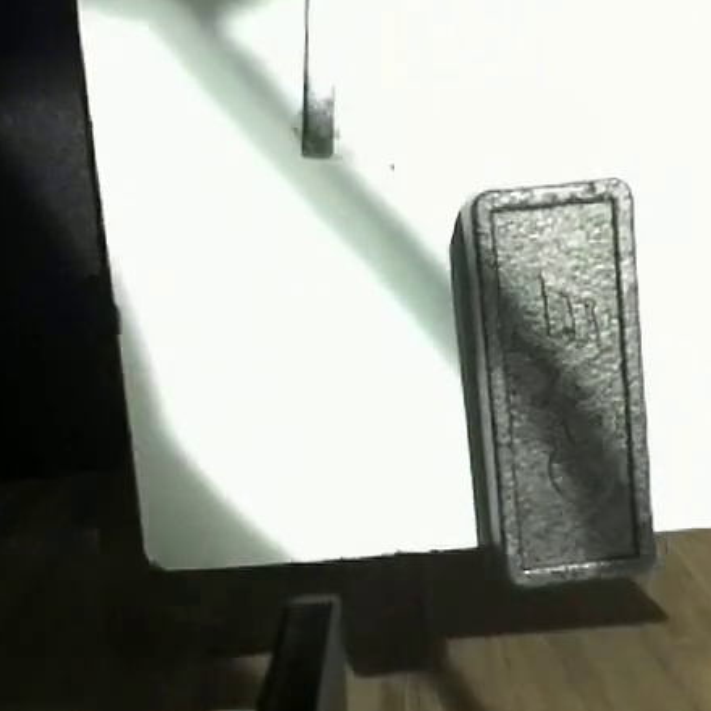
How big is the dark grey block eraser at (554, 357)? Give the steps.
Physical size: about 12.4 cm
Edge pixels: (543, 187), (570, 579)
Size in pixels = sqrt((570 - 543)^2 + (579 - 187)^2) = 393 px
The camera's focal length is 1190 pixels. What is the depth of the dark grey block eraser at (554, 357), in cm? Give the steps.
Distance = focal length * physical size / size in pixels = 1190 * 12.4 / 393 = 37.5 cm
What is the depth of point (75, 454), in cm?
122.8
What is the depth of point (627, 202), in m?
0.367
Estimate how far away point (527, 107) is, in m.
0.379
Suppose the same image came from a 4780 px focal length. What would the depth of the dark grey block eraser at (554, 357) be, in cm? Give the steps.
Distance = focal length * physical size / size in pixels = 4780 * 12.4 / 393 = 150.8 cm
